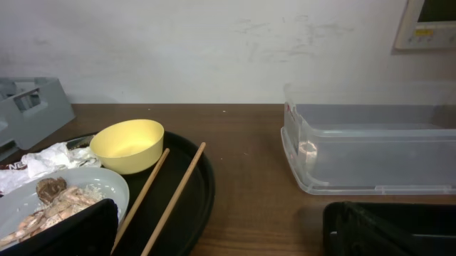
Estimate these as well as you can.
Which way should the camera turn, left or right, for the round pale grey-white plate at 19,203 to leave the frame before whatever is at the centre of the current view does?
Right
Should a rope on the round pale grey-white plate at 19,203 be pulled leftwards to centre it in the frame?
No
